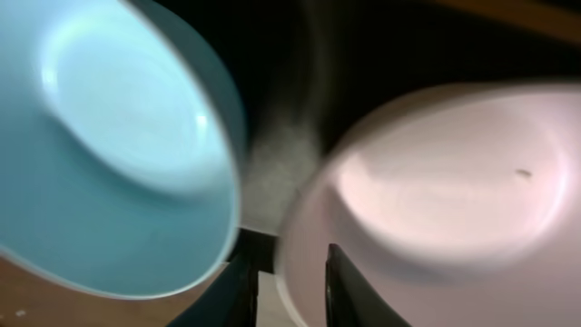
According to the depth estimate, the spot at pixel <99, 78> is 12 centimeters from the camera.
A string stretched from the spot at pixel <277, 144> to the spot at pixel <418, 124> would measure 6 centimeters.
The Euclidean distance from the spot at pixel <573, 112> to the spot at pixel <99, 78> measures 18 centimeters.
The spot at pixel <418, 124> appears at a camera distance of 11 centimeters.
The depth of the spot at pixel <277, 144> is 13 centimeters.
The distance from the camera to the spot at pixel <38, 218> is 13 centimeters.
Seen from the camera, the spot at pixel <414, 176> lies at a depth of 12 centimeters.
